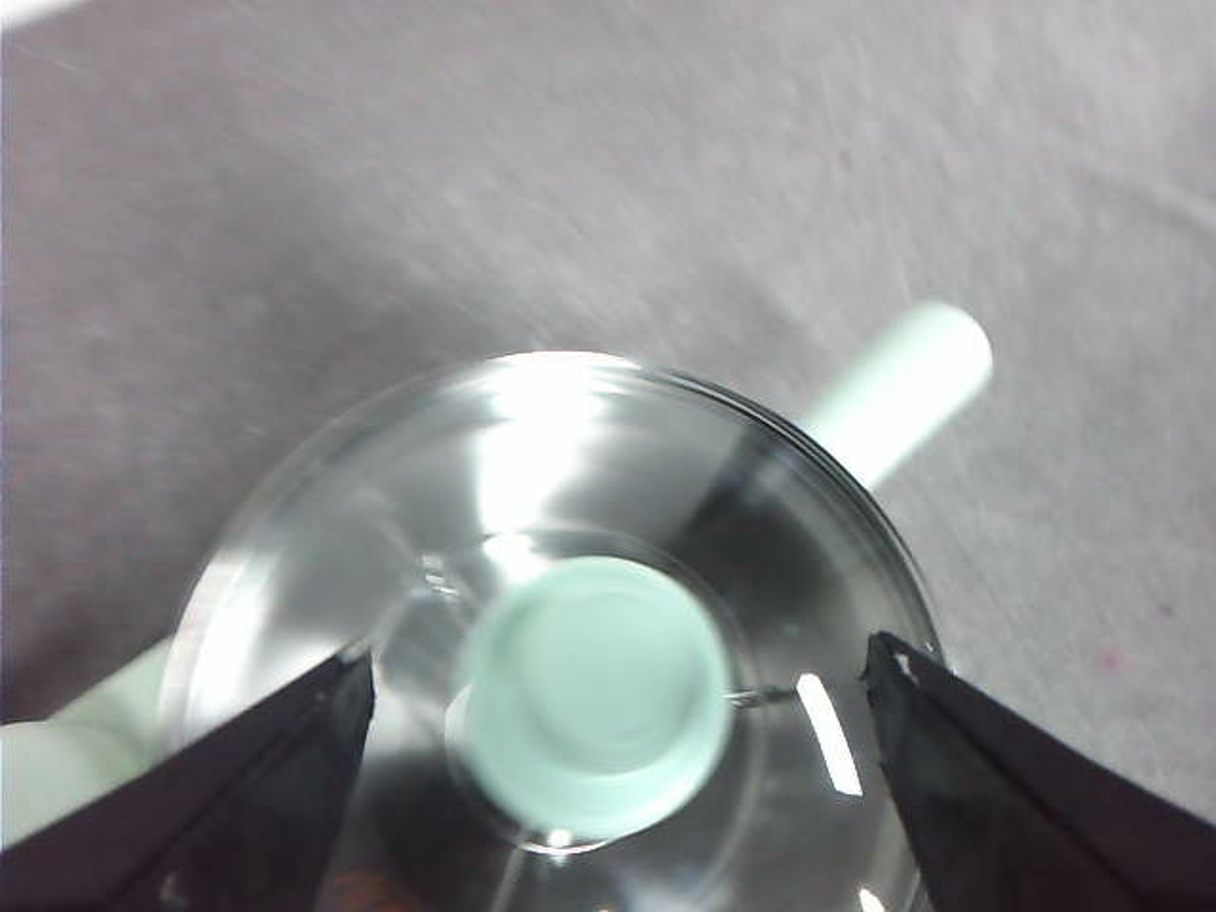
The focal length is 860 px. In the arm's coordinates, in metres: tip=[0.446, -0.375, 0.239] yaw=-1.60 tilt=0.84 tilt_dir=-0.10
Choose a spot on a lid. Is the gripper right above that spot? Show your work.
Lid: pixel (445, 498)
Where the gripper would land: (620, 688)
Error right in the image ≈ -0.036 m
Error up in the image ≈ 0.049 m
Image right, in the arm's axes = (cos(yaw), sin(yaw)) = (cos(-1.60), sin(-1.60)) = (-0.029, -1.000)
Image up, in the arm's axes = (-sin(yaw), cos(yaw)) = (1.000, -0.029)
Move = error right × image right + error up × image up = -0.036 × (-0.029, -1.000) + 0.049 × (1.000, -0.029) = (0.050, 0.035) m
New position = tip + move = (0.446, -0.375) + (0.050, 0.035) = (0.496, -0.340) m
Distance to move = √(0.050² + 0.035²) = 0.061 m
Lined up (within 0.02 m)? 0.061 ≥ 0.02, so no
